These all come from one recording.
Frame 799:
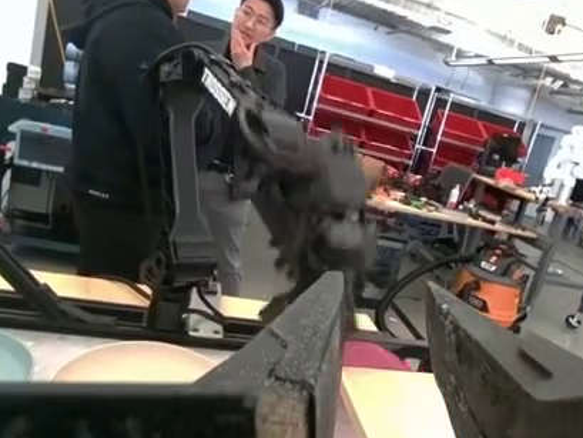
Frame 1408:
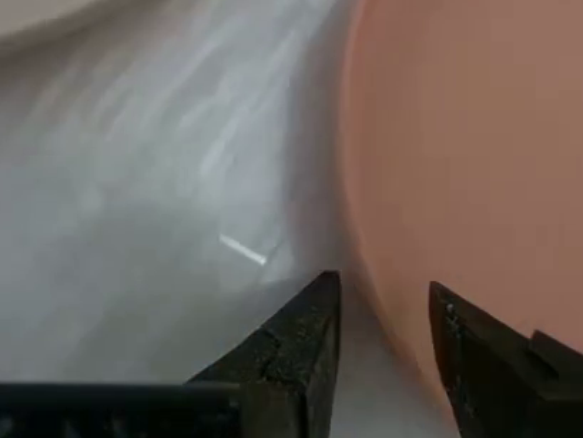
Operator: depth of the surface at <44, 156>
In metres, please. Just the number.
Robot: 0.10
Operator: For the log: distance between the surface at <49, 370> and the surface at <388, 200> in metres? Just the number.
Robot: 0.08
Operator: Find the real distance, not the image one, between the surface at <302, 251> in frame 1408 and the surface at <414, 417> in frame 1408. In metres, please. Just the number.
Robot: 0.05
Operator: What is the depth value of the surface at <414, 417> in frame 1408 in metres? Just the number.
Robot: 0.12
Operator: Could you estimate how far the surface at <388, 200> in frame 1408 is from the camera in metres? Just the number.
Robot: 0.12
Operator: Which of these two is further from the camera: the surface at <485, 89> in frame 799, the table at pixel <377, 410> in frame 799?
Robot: surface at <485, 89> in frame 799
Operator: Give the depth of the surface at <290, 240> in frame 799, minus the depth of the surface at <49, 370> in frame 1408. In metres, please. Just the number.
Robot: 0.40
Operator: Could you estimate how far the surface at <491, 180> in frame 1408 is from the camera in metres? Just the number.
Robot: 0.13
